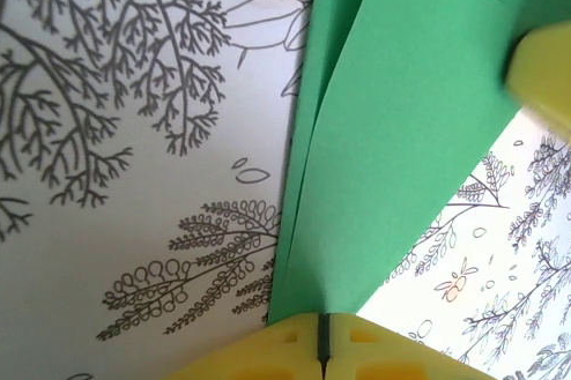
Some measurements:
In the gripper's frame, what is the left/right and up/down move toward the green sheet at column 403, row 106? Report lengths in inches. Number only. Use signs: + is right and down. +0.6, -1.7
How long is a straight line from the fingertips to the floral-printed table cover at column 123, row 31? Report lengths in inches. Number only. 2.7
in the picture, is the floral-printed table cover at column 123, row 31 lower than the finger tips no
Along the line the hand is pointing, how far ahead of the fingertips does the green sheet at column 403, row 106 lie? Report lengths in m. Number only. 0.018
